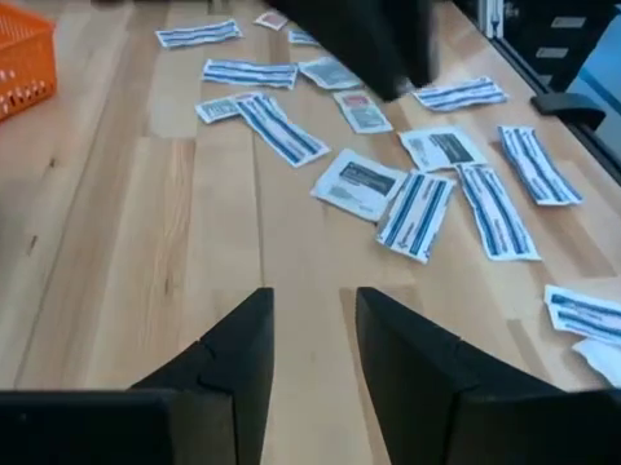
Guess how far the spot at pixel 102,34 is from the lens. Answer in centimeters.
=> Roughly 43.2 centimeters
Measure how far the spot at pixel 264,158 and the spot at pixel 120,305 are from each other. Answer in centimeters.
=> Roughly 15.3 centimeters
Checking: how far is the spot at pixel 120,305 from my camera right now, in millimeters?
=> Roughly 222 millimeters
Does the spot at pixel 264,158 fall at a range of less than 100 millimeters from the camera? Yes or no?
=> No
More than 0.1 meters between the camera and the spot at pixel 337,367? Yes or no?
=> Yes
